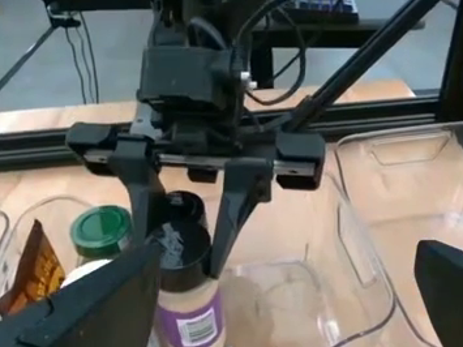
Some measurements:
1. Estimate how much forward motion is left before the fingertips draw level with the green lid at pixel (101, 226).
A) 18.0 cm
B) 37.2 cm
A
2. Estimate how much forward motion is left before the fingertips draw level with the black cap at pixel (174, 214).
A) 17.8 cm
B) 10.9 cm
A
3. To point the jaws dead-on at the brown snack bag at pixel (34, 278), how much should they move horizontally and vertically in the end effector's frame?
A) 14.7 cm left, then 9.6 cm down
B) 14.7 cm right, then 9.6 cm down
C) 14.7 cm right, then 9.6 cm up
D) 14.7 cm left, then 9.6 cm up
A
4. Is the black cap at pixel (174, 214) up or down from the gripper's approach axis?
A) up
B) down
B
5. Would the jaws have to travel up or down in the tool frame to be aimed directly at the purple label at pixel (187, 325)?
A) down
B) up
A
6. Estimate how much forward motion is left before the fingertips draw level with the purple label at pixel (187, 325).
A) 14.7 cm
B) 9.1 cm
A
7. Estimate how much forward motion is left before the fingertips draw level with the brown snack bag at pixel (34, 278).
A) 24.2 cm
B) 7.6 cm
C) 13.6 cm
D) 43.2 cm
C
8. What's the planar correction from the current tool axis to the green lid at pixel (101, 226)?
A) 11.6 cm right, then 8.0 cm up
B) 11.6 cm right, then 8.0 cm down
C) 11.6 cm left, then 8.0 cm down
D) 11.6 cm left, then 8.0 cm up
C
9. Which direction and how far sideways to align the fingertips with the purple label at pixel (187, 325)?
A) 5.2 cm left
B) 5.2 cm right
A
